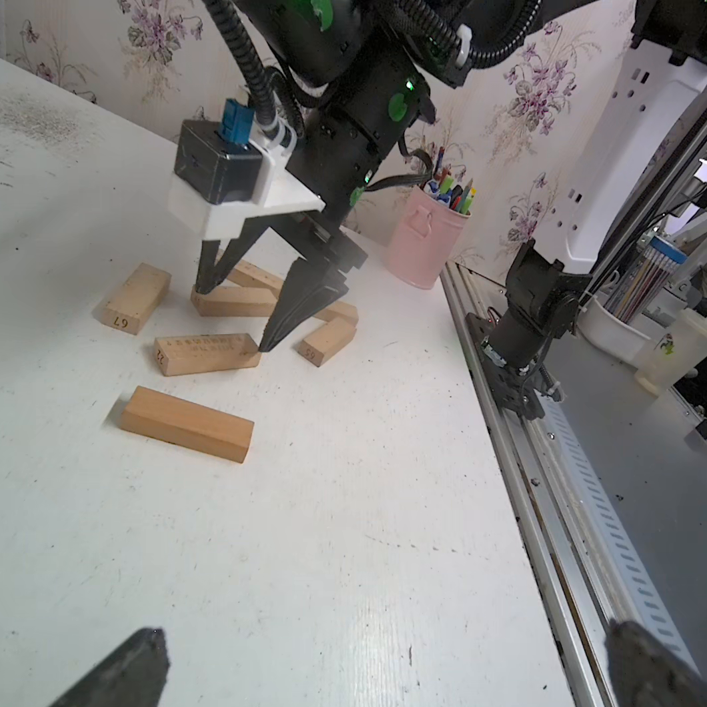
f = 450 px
The forward offset of the light-tan wooden block @ column 187, row 424 from the gripper's fingertips along the gripper's axis is 17cm.
To be in line with the light-tan wooden block @ column 187, row 424, the fingertips should slide 13cm left.
